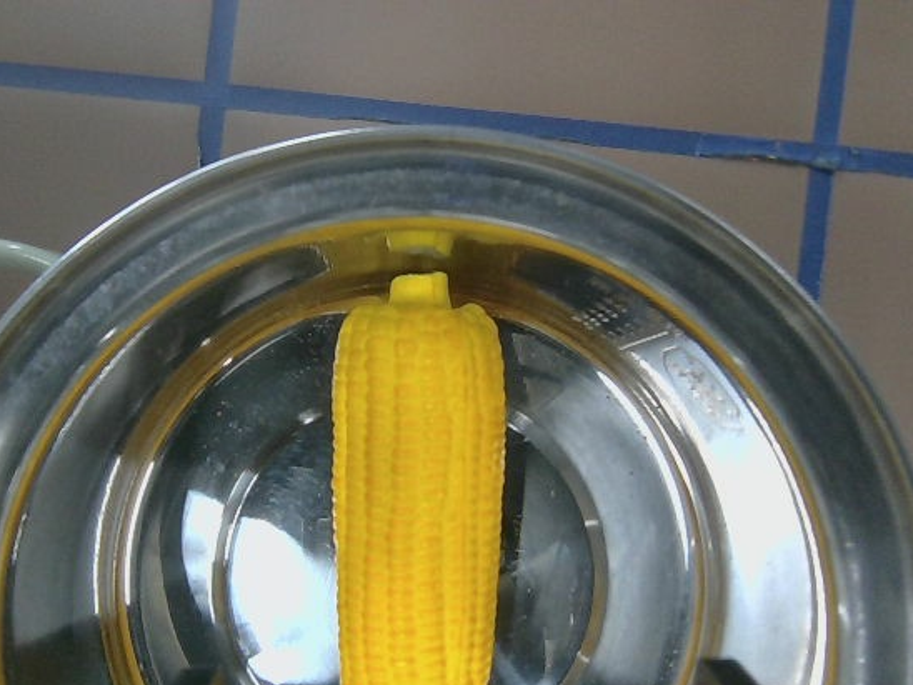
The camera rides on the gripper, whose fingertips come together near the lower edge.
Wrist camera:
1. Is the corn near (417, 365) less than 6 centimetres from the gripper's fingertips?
no
